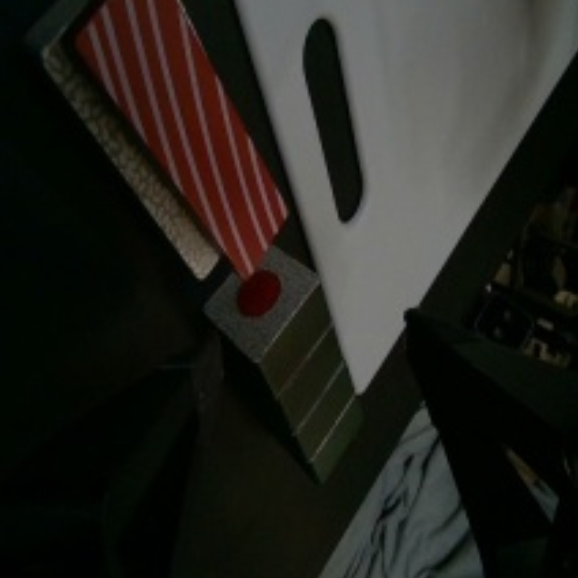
Of the spot at pixel column 448, row 222 and the spot at pixel column 331, row 12, which has the smaller depth? -> spot at pixel column 331, row 12
Along the viewing direction, how far away is the spot at pixel column 519, row 53? [m] -> 0.291
Depth estimate for the spot at pixel column 74, row 377, please. [m] -> 0.156
Depth-wise, which is further back, the spot at pixel column 284, row 20 or the spot at pixel column 83, row 69? -> spot at pixel column 284, row 20
Using depth, how far is the spot at pixel column 83, row 69 from the spot at pixel column 99, row 260? [m] -> 0.054
Checking: how far is the spot at pixel column 99, row 260 from my camera right now? [m] -> 0.148
need distance the spot at pixel column 448, row 222 to the spot at pixel column 284, row 20
[m] -> 0.183
